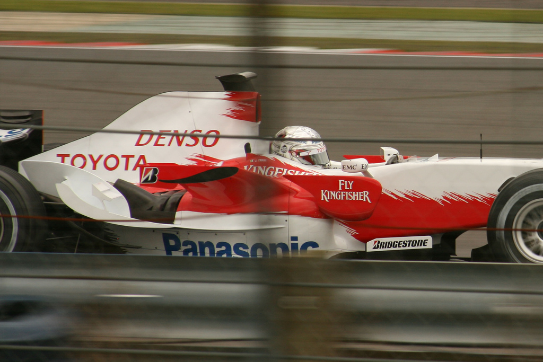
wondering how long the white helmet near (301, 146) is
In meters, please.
0.32
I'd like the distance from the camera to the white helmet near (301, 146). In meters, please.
4.56
